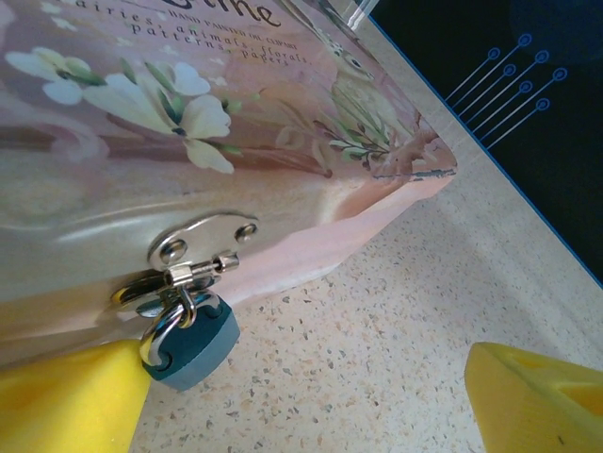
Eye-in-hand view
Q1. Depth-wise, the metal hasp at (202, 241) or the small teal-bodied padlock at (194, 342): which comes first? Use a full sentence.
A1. For the metal hasp at (202, 241) versus the small teal-bodied padlock at (194, 342), closer to the camera is the metal hasp.

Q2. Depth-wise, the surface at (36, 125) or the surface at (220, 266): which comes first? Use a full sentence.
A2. For the surface at (36, 125) versus the surface at (220, 266), closer to the camera is the surface at (36, 125).

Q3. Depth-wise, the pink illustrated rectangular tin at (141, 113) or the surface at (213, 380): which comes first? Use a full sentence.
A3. For the pink illustrated rectangular tin at (141, 113) versus the surface at (213, 380), closer to the camera is the pink illustrated rectangular tin at (141, 113).

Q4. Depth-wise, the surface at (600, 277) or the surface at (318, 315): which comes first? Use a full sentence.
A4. For the surface at (600, 277) versus the surface at (318, 315), closer to the camera is the surface at (318, 315).

